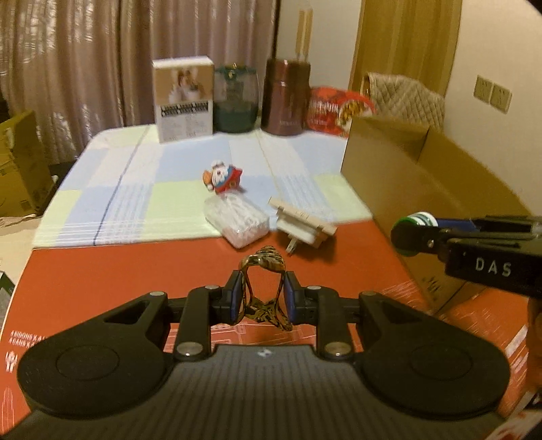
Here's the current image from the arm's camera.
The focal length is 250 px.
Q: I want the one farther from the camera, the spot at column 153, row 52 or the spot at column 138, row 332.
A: The spot at column 153, row 52 is more distant.
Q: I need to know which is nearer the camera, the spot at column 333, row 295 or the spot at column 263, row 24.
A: That's the spot at column 333, row 295.
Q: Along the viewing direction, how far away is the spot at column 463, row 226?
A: Close to 15.1 centimetres.
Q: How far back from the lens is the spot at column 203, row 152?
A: I'd say 52.3 centimetres.
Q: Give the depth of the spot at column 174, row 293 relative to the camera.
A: Close to 26.6 centimetres.
